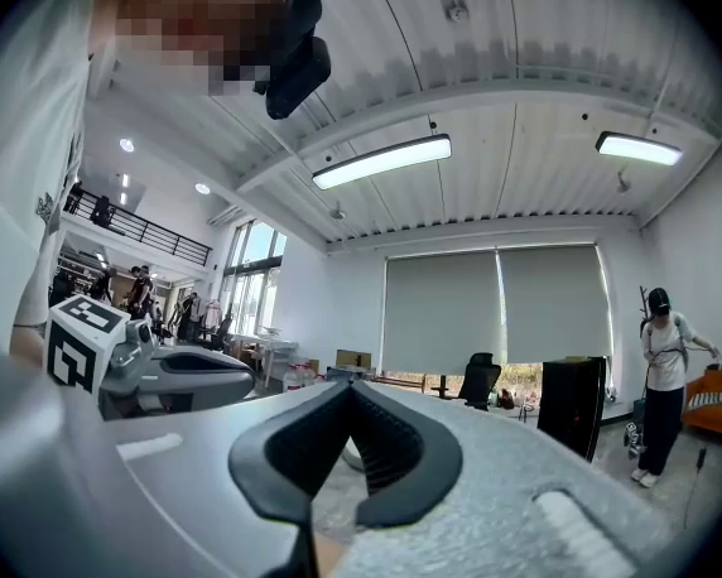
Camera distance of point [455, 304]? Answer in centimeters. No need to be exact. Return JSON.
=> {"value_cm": 251}
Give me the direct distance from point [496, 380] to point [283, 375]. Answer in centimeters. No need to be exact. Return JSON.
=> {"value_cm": 309}
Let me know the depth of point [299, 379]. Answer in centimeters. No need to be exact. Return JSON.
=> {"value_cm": 244}
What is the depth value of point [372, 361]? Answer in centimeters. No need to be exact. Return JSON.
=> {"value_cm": 264}
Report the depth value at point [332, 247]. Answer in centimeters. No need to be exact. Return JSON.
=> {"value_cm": 331}
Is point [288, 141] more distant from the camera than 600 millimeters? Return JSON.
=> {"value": true}
